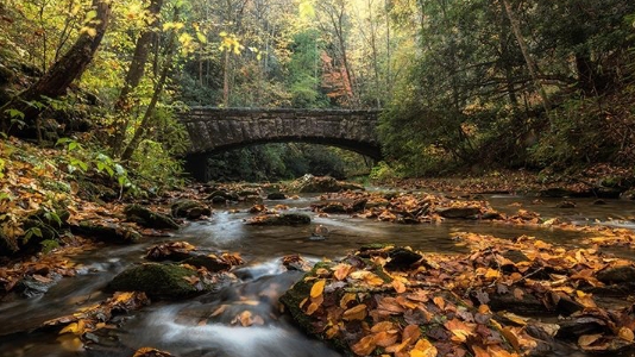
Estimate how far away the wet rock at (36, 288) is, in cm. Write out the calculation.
Edge pixels: (12, 288), (55, 284)
True size: about 34.5 cm
Size in the image = sqrt((55 - 12)^2 + (288 - 284)^2) = 43 px
Focal length: about 420 px
Distance from the camera = focal length * true size / size in the image = 420 * 34.5 / 43 = 337.0 cm
